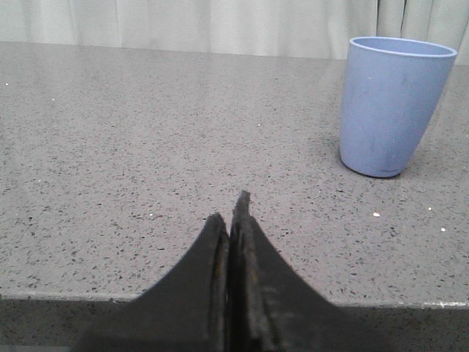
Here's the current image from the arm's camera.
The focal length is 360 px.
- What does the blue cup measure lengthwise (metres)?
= 0.121
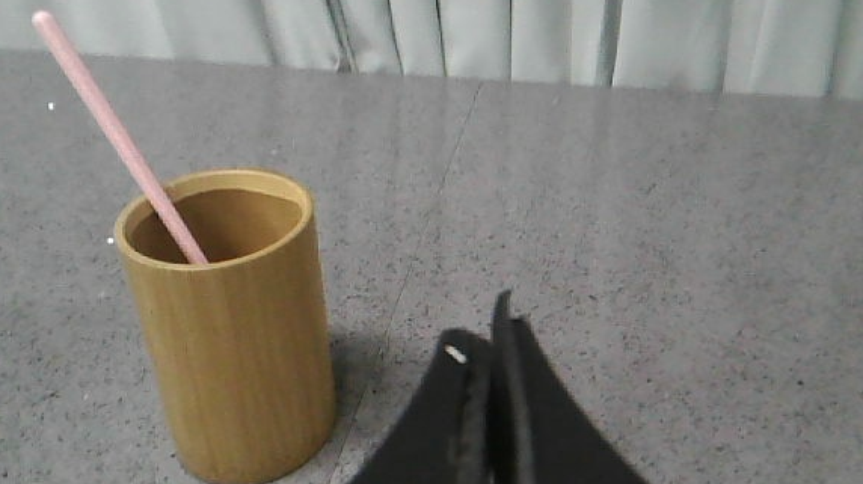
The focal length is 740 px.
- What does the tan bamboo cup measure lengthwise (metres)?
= 0.149
